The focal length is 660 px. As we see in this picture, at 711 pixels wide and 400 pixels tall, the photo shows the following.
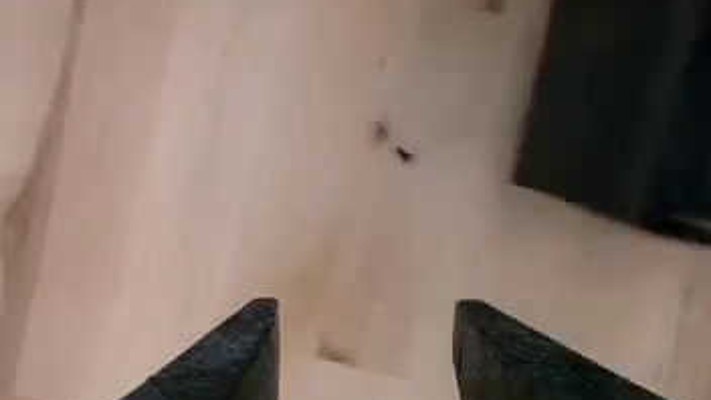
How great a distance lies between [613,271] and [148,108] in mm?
207

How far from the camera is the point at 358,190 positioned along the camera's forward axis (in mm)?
276

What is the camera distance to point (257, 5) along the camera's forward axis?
0.278 m

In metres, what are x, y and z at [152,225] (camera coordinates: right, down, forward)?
(-0.087, 0.011, 0.274)

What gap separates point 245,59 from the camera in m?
0.277

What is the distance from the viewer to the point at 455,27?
0.916 feet

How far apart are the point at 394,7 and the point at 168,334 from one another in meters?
0.168

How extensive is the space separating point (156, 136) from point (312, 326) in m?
0.104

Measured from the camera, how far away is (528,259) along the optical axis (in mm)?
276

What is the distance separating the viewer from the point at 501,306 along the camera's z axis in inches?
10.86

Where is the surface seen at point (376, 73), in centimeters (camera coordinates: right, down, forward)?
(0.8, -5.3, 27.8)

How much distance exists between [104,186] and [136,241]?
2.7 centimetres

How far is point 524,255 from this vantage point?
0.276 metres

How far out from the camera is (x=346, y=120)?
277 mm

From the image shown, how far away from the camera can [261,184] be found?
0.905ft

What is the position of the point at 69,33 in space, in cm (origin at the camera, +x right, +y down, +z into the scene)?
(-12.4, -7.2, 27.7)

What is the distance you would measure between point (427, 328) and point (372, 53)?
117 mm

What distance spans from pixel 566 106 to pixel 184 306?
0.176m
